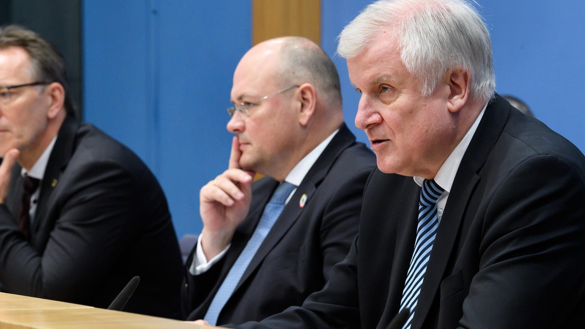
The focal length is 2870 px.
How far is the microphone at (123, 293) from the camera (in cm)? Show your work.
Edge pixels: (139, 276), (112, 310)
True size parallel to the image plane ≈ 6.3 cm
Size in the image = √((139 − 112)² + (310 − 276)²) = 43 px
Depth = focal length × true size / size in the image = 2870 × 6.3 / 43 = 420.5 cm
